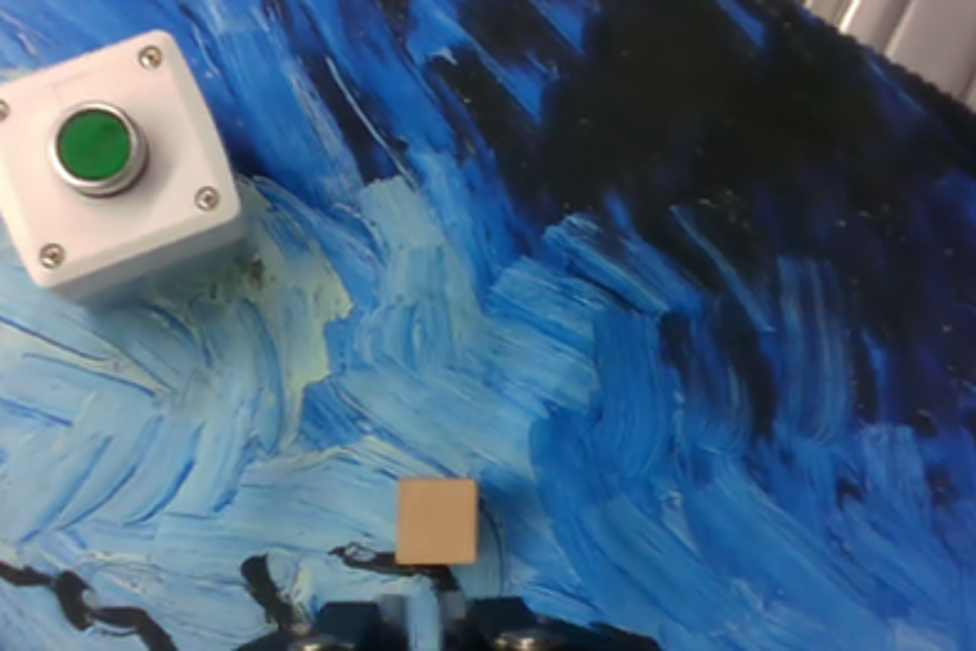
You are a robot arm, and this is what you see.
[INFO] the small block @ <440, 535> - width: 0.029 m
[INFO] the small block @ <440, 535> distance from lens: 0.402 m
